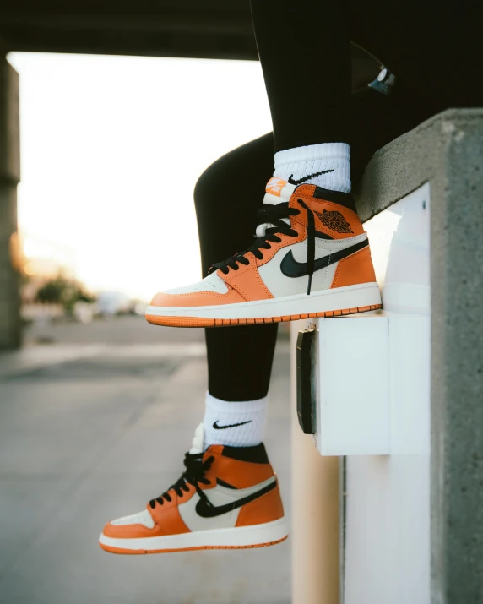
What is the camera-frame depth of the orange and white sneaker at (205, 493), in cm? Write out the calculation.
Opposite edges: (98, 539), (287, 528)
True size across the line of sight ≈ 35.5 cm
Apparent size = √((287 − 98)² + (539 − 528)²) = 189 px
Focal length ≈ 490 px
Distance from the camera = focal length × true size / apparent size = 490 × 35.5 / 189 = 92.0 cm
